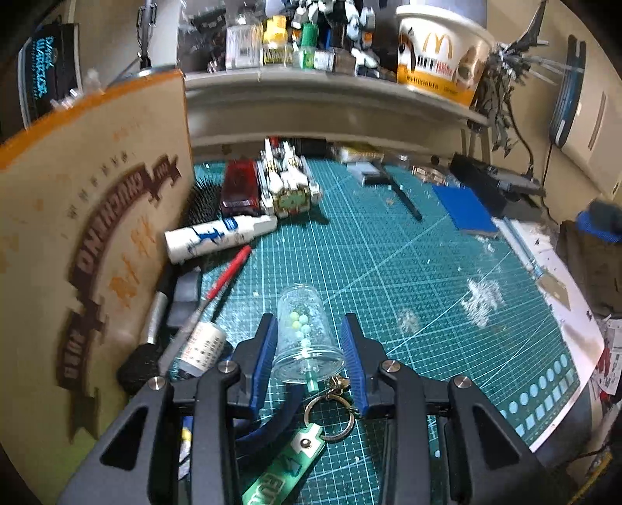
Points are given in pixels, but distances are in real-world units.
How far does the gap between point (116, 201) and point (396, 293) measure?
219 millimetres

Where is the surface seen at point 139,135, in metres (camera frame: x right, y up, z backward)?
(-0.126, 0.092, -0.126)

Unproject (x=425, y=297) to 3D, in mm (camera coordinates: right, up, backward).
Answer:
(100, -32, -191)

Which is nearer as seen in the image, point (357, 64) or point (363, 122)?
point (357, 64)

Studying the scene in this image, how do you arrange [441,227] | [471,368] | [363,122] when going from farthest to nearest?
[363,122], [441,227], [471,368]

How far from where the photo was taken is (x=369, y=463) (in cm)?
10.2

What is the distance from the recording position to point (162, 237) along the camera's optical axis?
0.18 m

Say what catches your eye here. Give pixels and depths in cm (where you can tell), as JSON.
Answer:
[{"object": "green strap", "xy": [285, 466], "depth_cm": 9.7}, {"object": "cardboard box", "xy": [89, 248]}, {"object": "green cutting mat", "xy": [388, 272], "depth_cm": 20.8}, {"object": "metal key ring", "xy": [329, 418]}, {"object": "small white labelled bottle", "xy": [202, 347], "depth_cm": 12.7}, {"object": "clear plastic cup charm", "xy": [305, 333]}]

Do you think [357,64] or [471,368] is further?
[357,64]

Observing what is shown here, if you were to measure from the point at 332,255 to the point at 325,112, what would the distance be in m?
0.31

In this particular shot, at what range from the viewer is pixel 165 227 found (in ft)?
0.61

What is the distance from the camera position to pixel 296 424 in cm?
11.8

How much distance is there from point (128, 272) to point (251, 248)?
0.11m

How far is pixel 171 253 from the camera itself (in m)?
0.16

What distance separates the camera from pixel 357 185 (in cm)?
31.1

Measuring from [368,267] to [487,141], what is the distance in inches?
18.42

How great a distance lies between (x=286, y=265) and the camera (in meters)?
0.20

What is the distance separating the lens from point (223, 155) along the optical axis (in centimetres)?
34.9
